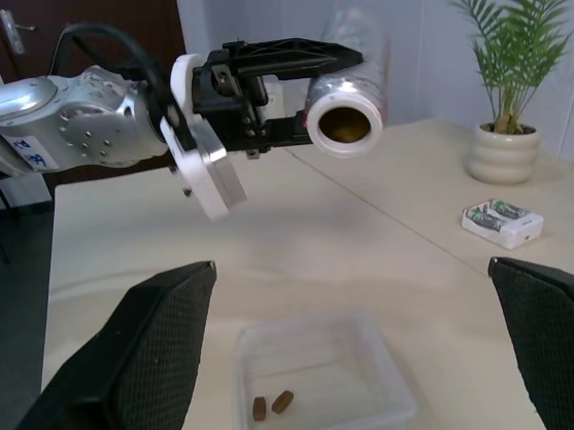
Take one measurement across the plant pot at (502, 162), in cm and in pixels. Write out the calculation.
Real span ≈ 7.6 cm
Edges: (501, 184), (504, 135)
Span in pixels = √((504 - 501)² + (184 - 135)²) = 49 px
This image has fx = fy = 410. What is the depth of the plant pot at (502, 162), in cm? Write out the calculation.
Depth = focal length · real span / span in pixels = 410 · 7.6 / 49 = 63.6 cm
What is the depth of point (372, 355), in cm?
33.3
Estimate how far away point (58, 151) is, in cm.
28.6
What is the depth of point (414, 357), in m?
0.331
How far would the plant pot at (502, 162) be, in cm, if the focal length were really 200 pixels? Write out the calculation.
Depth = focal length · real span / span in pixels = 200 · 7.6 / 49 = 31.0 cm
